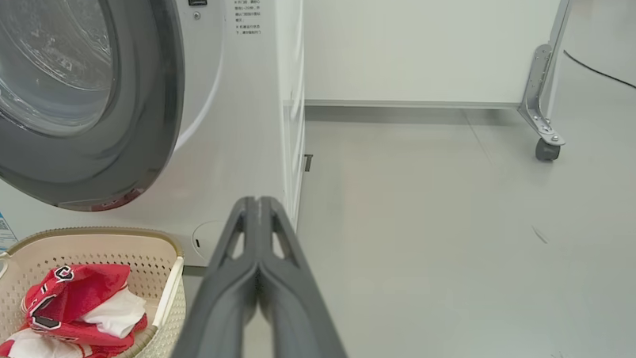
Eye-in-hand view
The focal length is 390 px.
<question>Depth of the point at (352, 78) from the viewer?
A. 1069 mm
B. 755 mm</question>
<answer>A. 1069 mm</answer>
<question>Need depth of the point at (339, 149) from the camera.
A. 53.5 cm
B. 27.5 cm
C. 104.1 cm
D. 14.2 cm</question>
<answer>C. 104.1 cm</answer>
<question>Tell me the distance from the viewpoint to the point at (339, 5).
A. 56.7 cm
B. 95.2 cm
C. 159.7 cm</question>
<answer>B. 95.2 cm</answer>
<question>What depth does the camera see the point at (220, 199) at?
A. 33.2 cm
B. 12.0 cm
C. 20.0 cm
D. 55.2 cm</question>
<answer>D. 55.2 cm</answer>
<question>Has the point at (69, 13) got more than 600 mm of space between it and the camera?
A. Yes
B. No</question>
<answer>B. No</answer>
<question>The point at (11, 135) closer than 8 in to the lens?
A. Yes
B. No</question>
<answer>B. No</answer>
